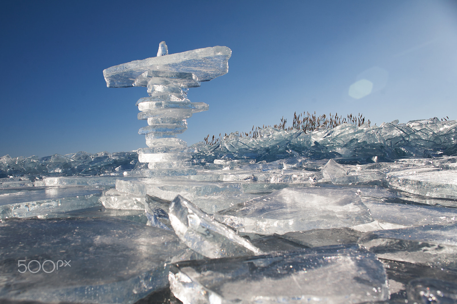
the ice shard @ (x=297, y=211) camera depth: 84 cm.
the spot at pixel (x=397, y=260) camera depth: 65 cm.
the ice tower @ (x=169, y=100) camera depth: 181 cm.
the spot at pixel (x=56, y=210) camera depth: 103 cm.
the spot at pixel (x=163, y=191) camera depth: 106 cm.
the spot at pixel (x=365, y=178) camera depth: 155 cm.
